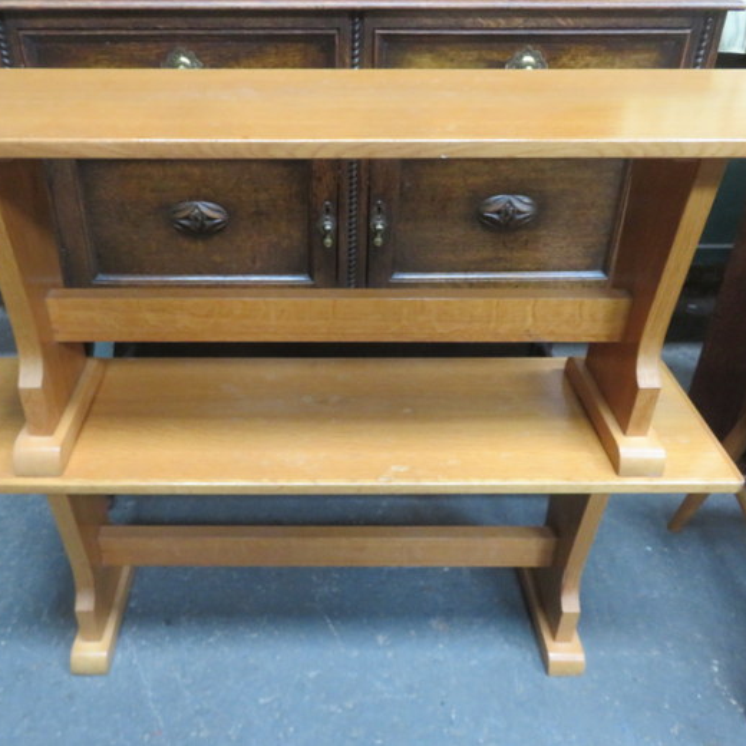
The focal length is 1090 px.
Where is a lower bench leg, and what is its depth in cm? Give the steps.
Location: (91, 581)
Opposite edges: (79, 495), (102, 673)
Size in pixels = sqrt((102 - 79)^2 + (673 - 495)^2) = 179 px
True size: about 25.9 cm
Depth = focal length * true size / size in pixels = 1090 * 25.9 / 179 = 157.7 cm
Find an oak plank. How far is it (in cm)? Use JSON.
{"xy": [327, 432], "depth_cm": 141.1}
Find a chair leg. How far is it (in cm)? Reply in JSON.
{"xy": [732, 449], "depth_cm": 165.5}
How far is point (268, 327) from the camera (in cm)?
135.9
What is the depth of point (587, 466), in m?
1.354
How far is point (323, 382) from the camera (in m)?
1.496
